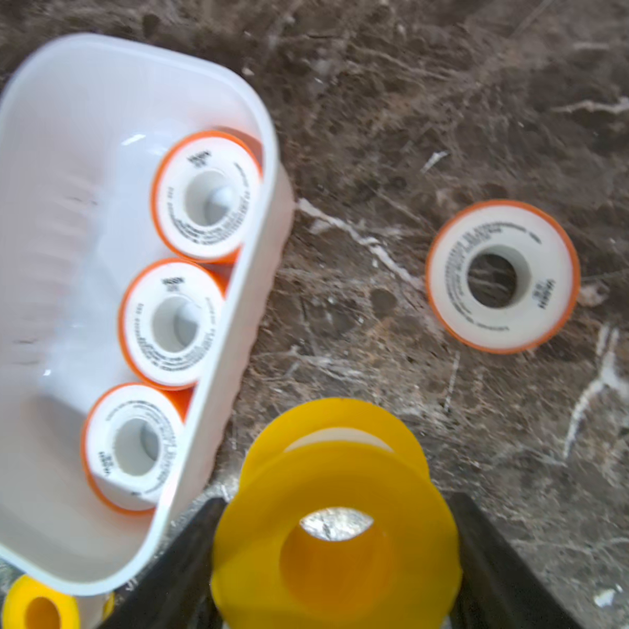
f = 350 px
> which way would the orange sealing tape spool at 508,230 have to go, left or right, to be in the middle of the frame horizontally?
left
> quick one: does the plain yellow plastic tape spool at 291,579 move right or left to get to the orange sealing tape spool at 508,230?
right
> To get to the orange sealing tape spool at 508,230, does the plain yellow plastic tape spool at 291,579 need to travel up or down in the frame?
up
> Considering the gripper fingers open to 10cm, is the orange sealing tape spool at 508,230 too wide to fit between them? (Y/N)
N
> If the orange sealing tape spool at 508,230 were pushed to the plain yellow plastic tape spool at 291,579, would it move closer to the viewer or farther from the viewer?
closer
